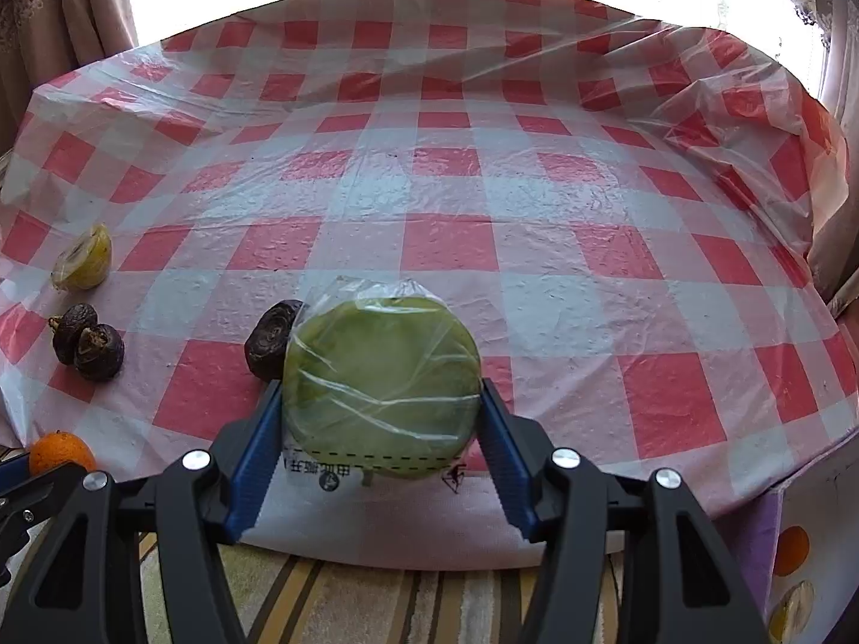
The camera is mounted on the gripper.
What depth does the camera see the plastic-wrapped green fruit at (382, 378) at? Reply in plain English.
Somewhere near 10 centimeters.
Would the plastic-wrapped green fruit at (382, 378) go between two walls 10 centimeters apart?
yes
